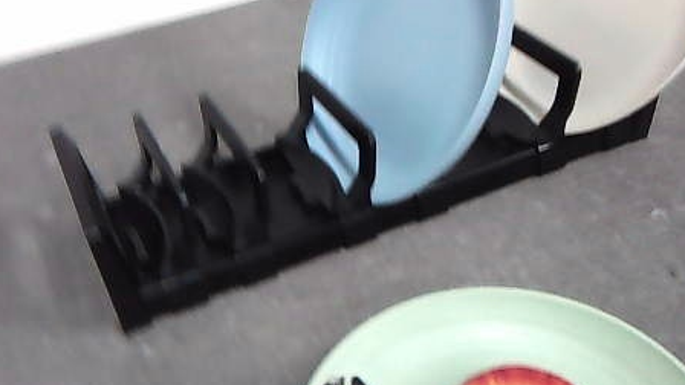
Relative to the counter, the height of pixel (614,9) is 80mm.
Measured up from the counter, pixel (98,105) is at 0mm.
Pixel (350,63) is 71mm above the counter.
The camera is 307mm above the counter.
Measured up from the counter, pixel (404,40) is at 93mm.
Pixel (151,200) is 24mm above the counter.
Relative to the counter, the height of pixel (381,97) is 60mm.
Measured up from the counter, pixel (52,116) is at 0mm.
